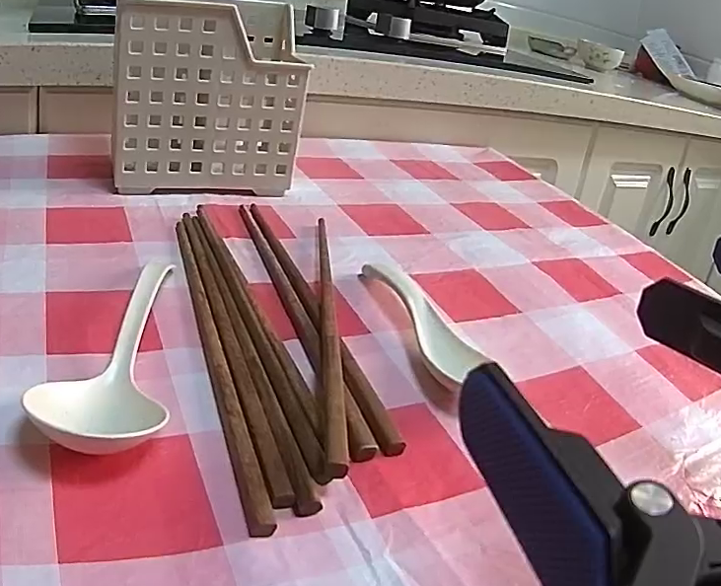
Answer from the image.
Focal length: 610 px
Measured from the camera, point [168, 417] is 24 centimeters away.
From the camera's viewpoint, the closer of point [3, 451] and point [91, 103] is point [3, 451].
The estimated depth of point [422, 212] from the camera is 51 centimeters.
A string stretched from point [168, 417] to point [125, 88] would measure 26 centimeters.
